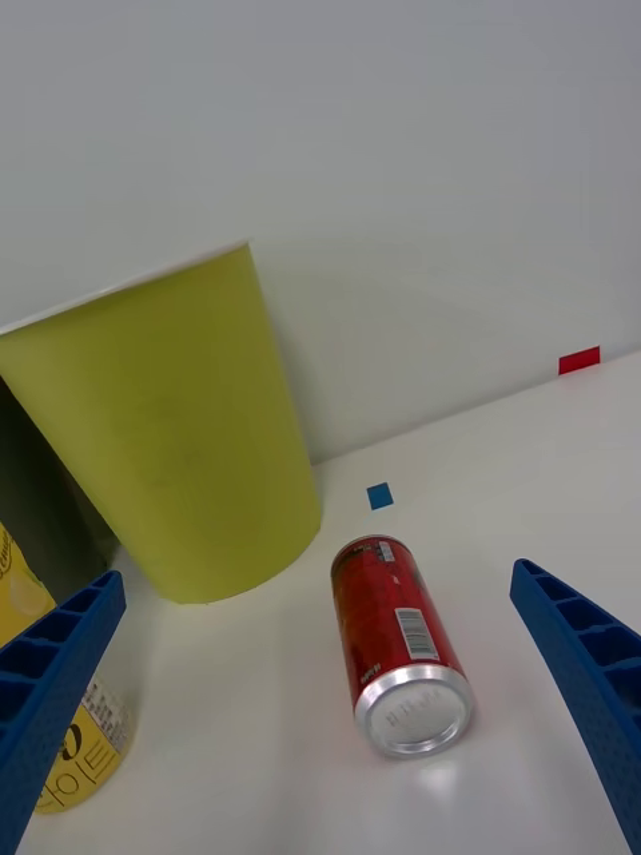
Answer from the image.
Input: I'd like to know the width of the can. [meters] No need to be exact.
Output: 0.05 meters
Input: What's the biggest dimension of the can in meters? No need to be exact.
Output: 0.11 meters
